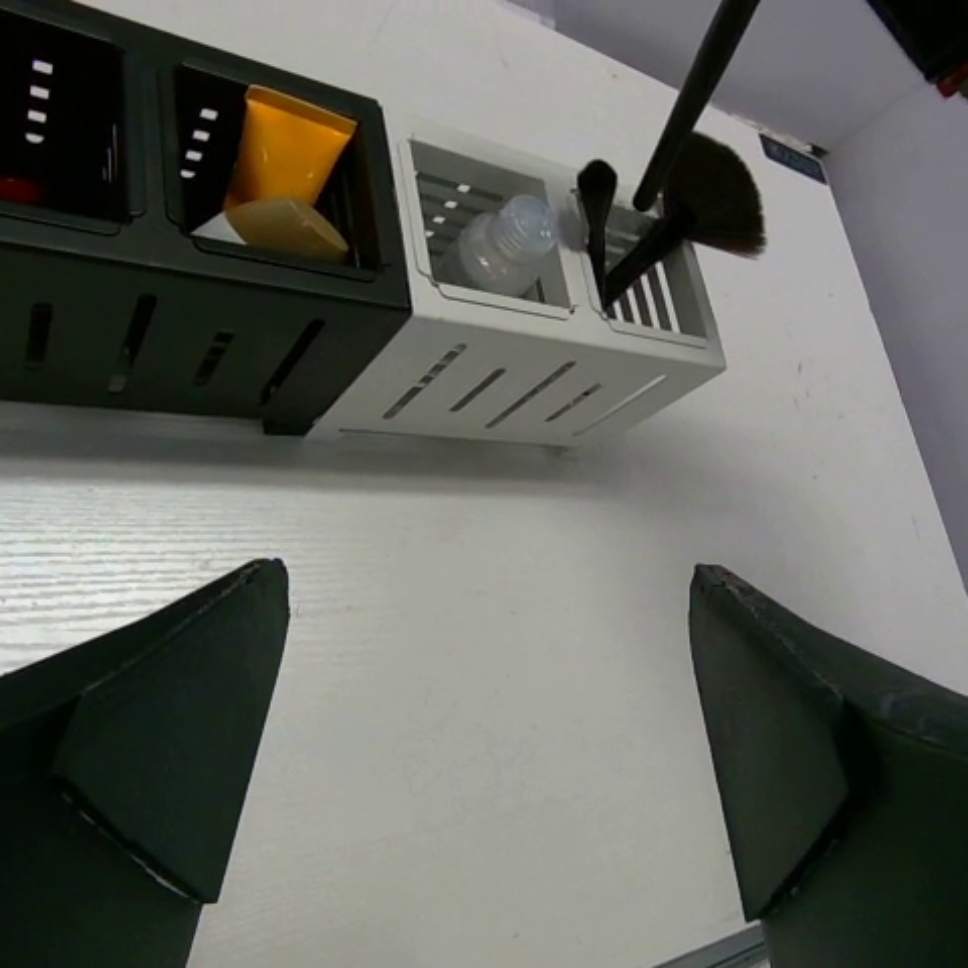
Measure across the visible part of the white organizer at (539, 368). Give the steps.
Physical size: about 14.7 cm
Edges: (509, 440), (573, 171)
Size in pixels = sqrt((573 - 509)^2 + (440 - 171)^2) = 277 px
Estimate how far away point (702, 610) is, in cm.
13.8
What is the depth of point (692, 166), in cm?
42.0
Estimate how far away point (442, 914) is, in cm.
37.1
